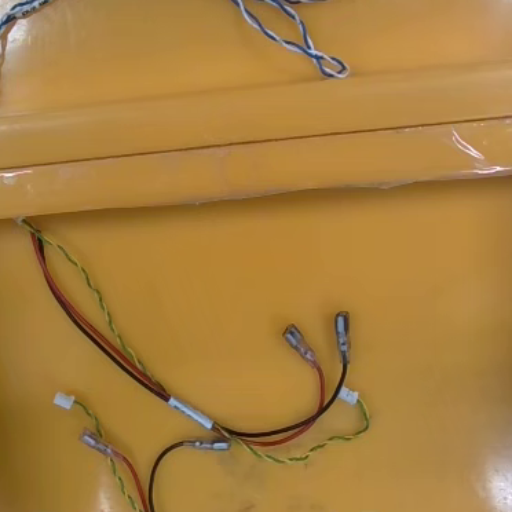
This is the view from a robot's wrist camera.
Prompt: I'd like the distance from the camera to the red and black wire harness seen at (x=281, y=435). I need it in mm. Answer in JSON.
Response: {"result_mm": 252}

